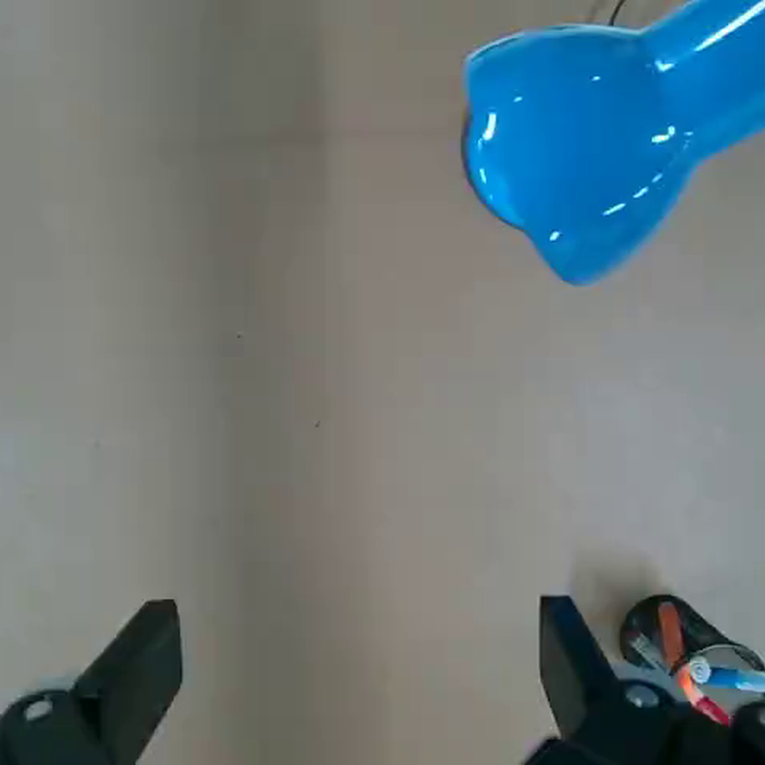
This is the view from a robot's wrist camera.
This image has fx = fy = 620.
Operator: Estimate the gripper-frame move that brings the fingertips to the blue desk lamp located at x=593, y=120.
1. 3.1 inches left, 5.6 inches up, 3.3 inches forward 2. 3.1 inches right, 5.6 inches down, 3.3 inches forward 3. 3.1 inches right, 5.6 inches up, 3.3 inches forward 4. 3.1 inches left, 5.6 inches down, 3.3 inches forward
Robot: 3. 3.1 inches right, 5.6 inches up, 3.3 inches forward
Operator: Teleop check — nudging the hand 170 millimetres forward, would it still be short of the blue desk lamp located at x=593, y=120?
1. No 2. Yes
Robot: 1. No
